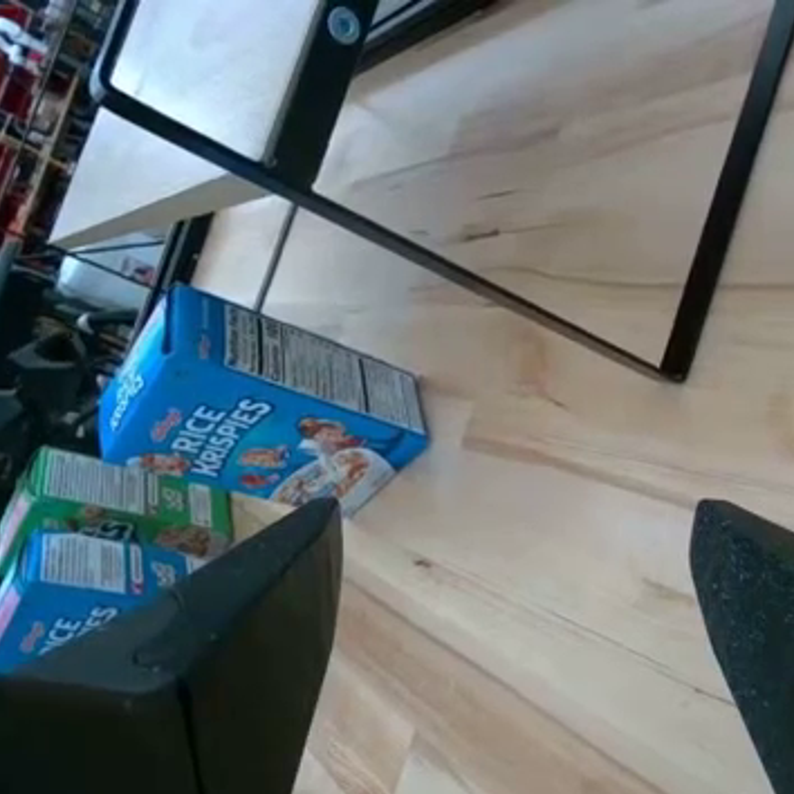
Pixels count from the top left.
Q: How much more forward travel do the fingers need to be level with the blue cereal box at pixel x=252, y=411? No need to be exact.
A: 18 centimetres from the fingertips.
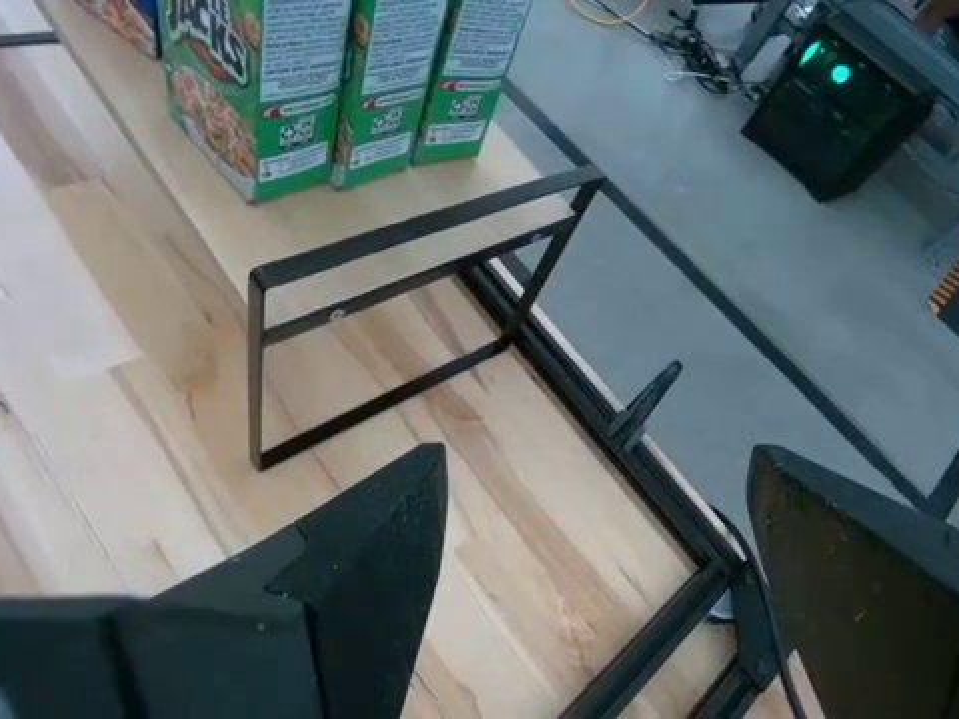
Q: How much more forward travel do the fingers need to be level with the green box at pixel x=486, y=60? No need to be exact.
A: 25 centimetres from the fingertips.
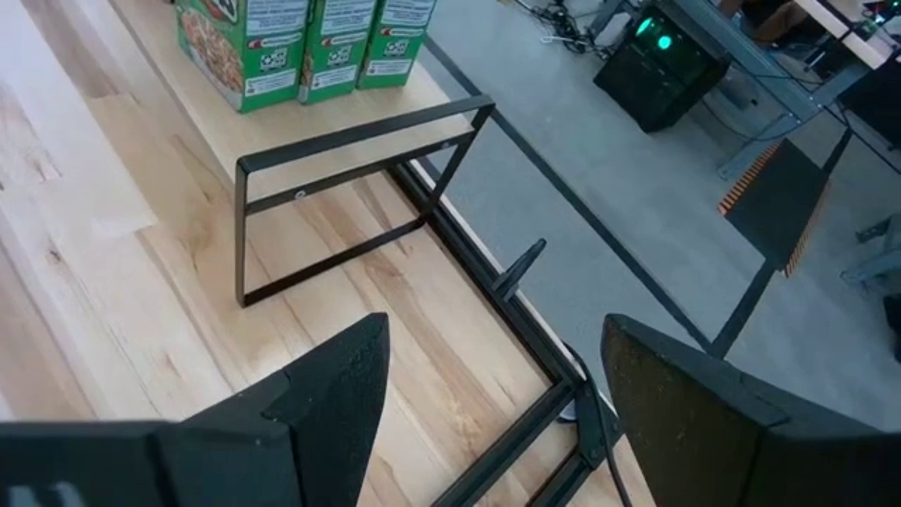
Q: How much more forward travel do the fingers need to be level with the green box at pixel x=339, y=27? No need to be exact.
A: 22 centimetres from the fingertips.
